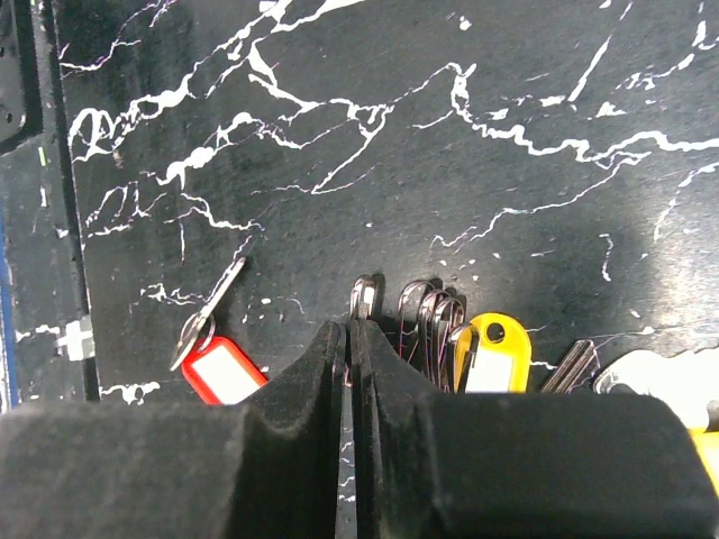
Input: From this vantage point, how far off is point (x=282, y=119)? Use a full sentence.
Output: Looking through the camera, point (x=282, y=119) is about 170mm away.
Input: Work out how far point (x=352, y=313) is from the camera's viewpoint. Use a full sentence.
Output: Relative to the camera, point (x=352, y=313) sits at a depth of 154mm.
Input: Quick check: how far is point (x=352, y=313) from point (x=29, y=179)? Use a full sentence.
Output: The distance separating point (x=352, y=313) and point (x=29, y=179) is roughly 225mm.
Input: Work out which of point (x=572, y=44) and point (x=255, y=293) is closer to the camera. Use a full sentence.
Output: Comparing point (x=572, y=44) with point (x=255, y=293), the nearer to the camera is point (x=572, y=44).
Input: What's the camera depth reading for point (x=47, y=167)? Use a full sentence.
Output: Point (x=47, y=167) appears at a camera distance of 245mm.
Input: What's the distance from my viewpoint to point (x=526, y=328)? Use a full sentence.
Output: Point (x=526, y=328) is at a depth of 131mm.
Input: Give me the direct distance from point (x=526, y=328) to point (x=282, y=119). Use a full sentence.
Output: distance from point (x=526, y=328) to point (x=282, y=119) is roughly 116mm
